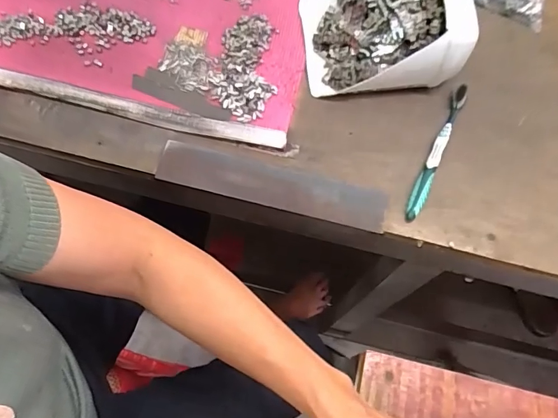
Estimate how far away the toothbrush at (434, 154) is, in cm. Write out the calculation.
Opposite edges: (462, 84), (408, 222)
Real span across the line of sight ≈ 16.6 cm
Apparent span = sqrt((462 - 408)^2 + (222 - 84)^2) = 148 px
Focal length ≈ 440 px
Depth = focal length * real span / apparent span = 440 * 16.6 / 148 = 49.4 cm
